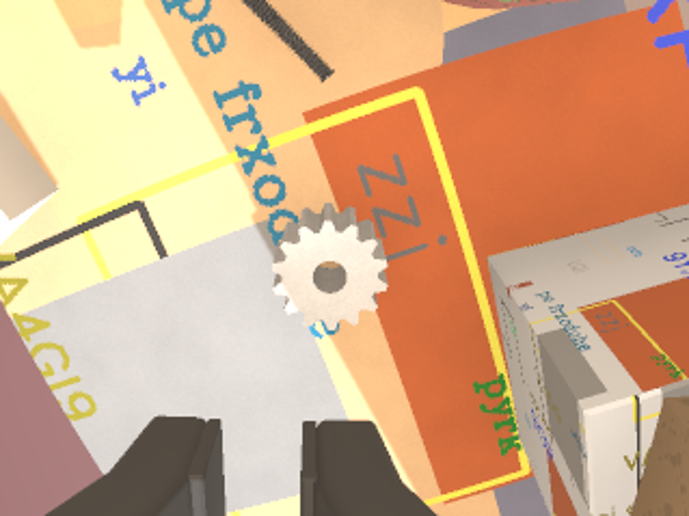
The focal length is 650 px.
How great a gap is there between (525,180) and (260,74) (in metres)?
0.076

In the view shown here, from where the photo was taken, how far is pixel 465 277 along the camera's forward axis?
181 mm

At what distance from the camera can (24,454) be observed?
7.87 inches

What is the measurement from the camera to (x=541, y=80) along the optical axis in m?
0.163

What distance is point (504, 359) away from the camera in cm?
19.0

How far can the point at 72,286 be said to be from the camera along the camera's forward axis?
0.179 metres

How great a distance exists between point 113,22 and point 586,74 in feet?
0.410

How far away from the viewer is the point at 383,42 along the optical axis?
15.9 cm

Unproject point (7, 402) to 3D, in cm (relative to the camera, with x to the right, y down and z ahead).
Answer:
(-11.3, 4.7, 19.3)

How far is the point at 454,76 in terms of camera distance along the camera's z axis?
0.162 meters

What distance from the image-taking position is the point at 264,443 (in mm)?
198

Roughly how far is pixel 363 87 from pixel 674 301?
91 mm

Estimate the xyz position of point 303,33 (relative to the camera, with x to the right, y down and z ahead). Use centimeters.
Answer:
(-1.0, -5.7, 15.8)
